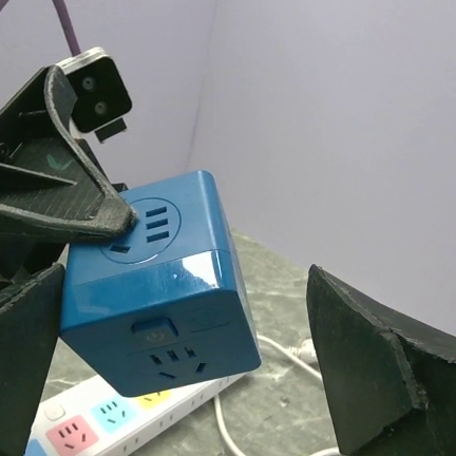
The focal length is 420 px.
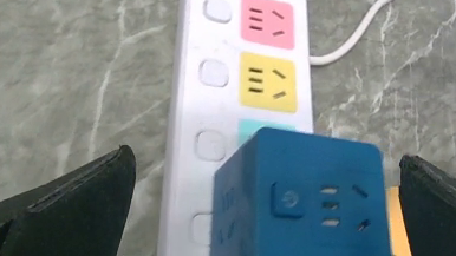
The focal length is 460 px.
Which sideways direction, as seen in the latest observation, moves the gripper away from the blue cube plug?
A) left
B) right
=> A
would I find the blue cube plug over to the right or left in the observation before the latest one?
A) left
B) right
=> A
